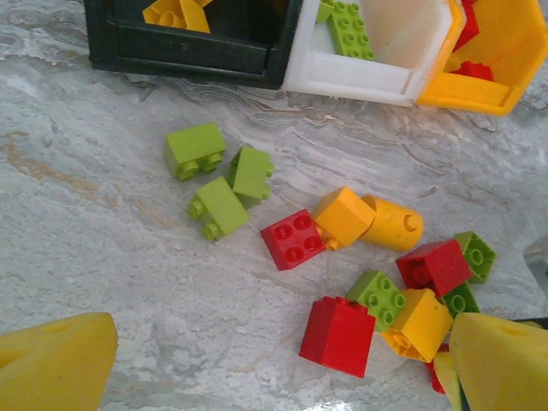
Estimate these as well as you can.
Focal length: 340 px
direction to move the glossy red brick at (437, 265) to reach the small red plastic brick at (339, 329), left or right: left
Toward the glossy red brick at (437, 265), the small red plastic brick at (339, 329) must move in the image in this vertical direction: up.
